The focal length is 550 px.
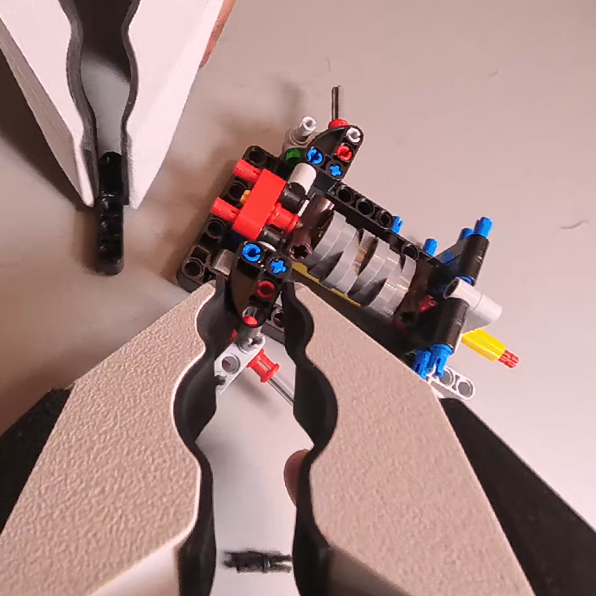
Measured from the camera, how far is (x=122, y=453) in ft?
0.26

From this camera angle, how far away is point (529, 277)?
232 mm

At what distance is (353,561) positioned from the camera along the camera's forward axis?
67 mm

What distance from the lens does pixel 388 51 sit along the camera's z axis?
0.805 ft

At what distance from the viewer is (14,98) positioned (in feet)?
0.59

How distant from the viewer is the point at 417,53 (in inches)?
9.87

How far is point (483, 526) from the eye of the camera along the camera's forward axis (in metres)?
0.07

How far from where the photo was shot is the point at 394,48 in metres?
0.25

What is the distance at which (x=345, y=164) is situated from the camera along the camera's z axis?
186 mm
